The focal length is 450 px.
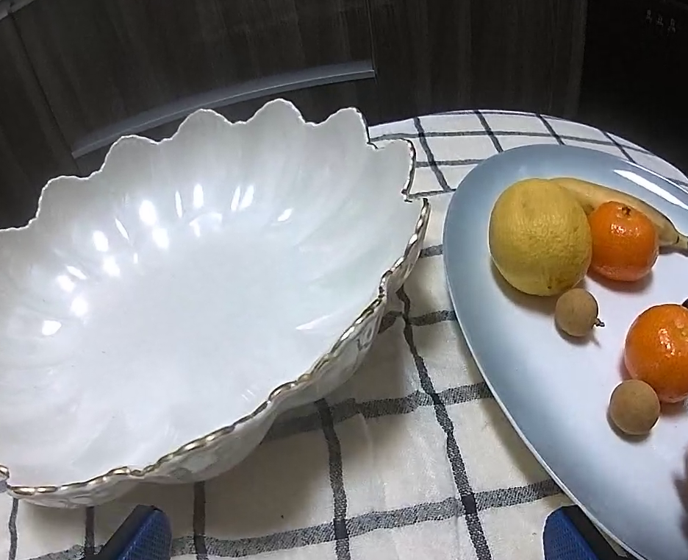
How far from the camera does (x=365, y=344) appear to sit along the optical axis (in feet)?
0.51

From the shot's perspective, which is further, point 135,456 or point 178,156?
point 178,156

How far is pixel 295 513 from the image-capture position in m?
0.16

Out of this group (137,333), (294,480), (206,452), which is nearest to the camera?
(206,452)

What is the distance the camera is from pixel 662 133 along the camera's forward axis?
1.877 ft

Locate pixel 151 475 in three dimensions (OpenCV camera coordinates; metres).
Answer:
(-0.061, 0.057, 0.121)

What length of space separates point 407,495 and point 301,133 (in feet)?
0.78

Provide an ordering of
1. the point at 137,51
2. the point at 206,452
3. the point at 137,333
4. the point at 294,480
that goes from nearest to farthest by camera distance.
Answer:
the point at 206,452 → the point at 294,480 → the point at 137,333 → the point at 137,51

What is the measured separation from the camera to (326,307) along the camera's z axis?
23.0cm

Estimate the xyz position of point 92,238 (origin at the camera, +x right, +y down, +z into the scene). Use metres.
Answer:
(-0.183, -0.039, 0.296)

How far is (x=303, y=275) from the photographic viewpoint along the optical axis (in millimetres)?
257

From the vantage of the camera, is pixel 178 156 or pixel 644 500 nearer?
pixel 644 500

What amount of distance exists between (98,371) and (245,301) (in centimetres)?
9.4

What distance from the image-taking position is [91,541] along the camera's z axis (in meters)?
0.16

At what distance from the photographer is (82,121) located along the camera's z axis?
72.9 cm

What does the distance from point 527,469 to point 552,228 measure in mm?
110

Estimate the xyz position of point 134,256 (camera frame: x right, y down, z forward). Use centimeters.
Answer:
(-14.8, -2.2, 30.0)

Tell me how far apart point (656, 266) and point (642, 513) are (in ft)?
0.54

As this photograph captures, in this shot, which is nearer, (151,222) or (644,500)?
(644,500)

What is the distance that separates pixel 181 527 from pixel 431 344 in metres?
0.14

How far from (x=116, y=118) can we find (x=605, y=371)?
86.4 cm

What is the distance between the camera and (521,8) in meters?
0.69

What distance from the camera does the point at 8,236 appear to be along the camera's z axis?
0.841 feet
